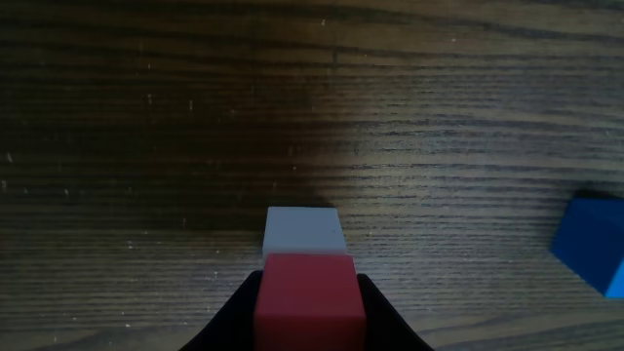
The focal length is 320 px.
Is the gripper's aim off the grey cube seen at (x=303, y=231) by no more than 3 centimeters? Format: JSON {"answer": true}
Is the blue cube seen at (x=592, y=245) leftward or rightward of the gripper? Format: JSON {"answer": "right"}
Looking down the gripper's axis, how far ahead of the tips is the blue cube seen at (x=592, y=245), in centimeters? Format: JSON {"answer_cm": 2.2}
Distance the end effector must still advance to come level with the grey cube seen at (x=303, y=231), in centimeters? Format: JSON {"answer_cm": 1.4}
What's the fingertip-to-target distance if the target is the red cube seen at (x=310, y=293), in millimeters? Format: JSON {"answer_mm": 20}
